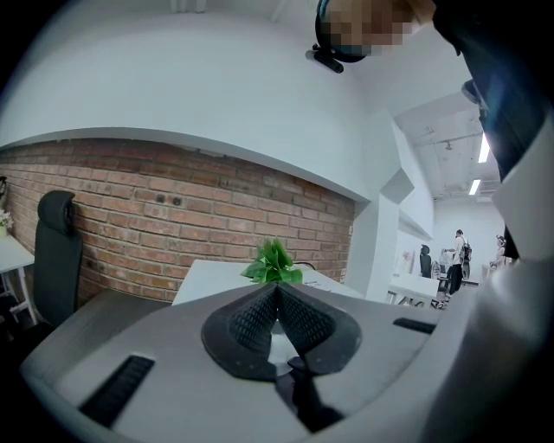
The single plant at pixel [274, 262] and the point at [305, 189]: how much farther off is the second one?
I'd say 404 mm.
The point at [170, 233] and the point at [333, 252]: how much farther off is the second one?
I'd say 355 mm.
The point at [260, 243] and the point at [352, 149]: how much farther off is the second one?
I'd say 107 mm.
At what distance from the camera does the point at [283, 316] appear?
Somewhere near 92 mm.
What's the distance from my viewpoint to the point at [226, 185]?
Close to 528 mm.
What's the distance between the point at [352, 149] and the single plant at pixel [274, 262]?
Straight line: 833 mm.
